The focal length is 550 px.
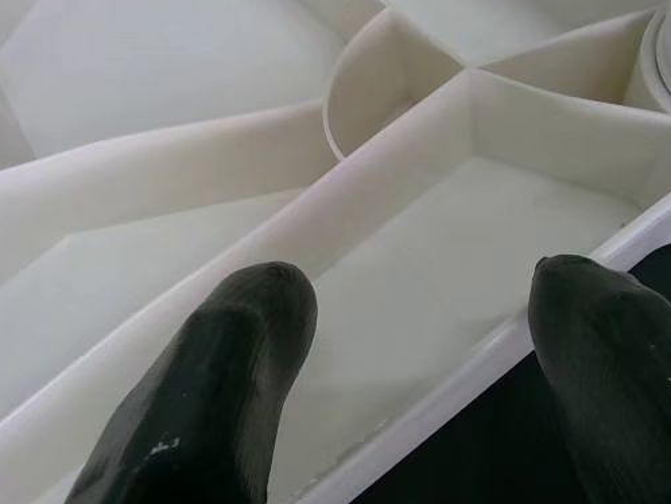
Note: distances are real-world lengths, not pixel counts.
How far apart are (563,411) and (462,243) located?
3.08 inches

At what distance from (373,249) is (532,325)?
6.0 centimetres

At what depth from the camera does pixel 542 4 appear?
0.151 meters

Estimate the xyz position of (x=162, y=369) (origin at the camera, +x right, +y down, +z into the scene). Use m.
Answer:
(-0.020, 0.014, 0.065)

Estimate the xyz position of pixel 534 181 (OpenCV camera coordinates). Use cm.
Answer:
(5.1, -1.8, 13.8)

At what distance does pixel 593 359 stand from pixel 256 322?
4.4 cm

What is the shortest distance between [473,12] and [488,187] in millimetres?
55

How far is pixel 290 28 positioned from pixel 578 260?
0.125 metres

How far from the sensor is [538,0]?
0.499 feet

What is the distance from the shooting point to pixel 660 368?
6.2 centimetres

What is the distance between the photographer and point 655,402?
6.0 cm

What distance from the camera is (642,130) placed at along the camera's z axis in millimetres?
118

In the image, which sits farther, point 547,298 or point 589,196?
point 589,196

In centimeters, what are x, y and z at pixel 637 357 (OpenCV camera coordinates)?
(3.6, 1.3, 6.3)

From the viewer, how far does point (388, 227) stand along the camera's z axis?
0.480 ft

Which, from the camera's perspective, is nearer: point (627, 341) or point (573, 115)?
point (627, 341)

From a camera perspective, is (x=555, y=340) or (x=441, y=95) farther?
(x=441, y=95)

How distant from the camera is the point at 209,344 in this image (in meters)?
0.067

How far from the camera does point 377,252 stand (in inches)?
5.79

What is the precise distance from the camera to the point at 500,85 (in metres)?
0.140

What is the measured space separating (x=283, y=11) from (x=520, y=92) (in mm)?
88
